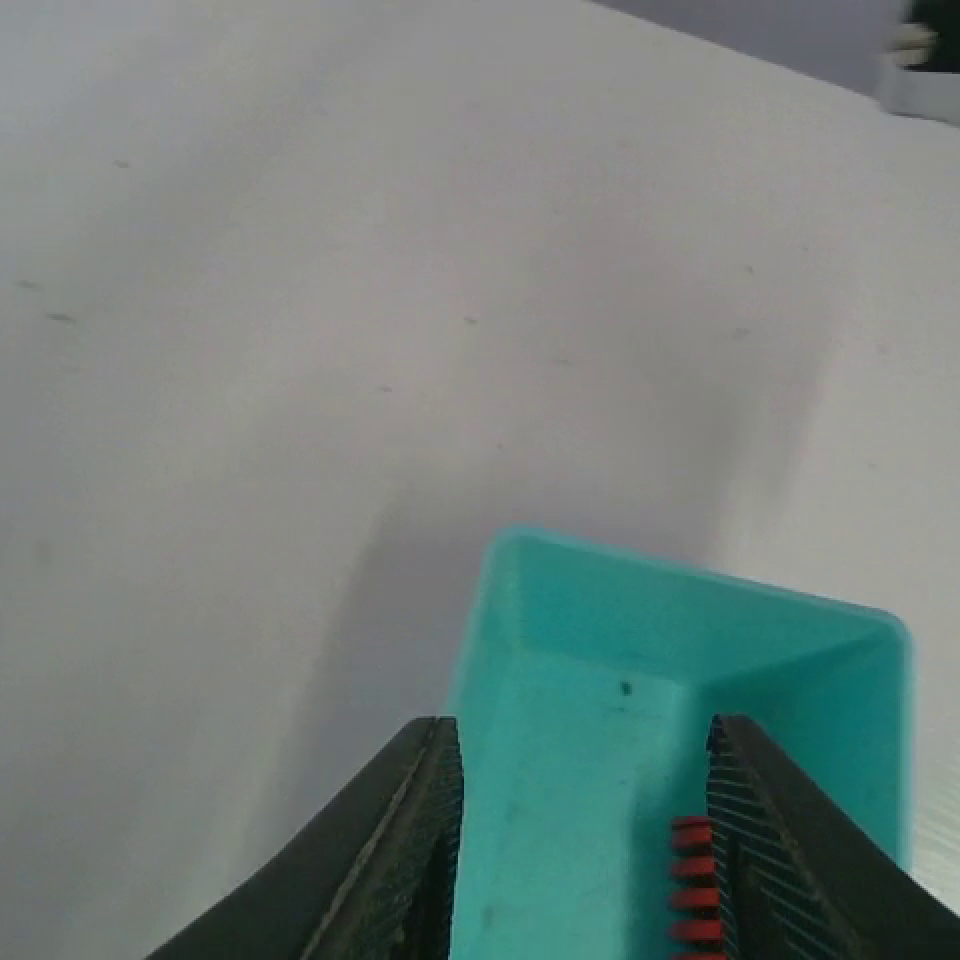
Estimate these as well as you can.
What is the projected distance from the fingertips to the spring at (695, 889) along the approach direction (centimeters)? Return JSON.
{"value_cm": 8.0}
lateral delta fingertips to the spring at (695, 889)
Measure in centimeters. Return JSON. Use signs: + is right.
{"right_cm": 3.4}
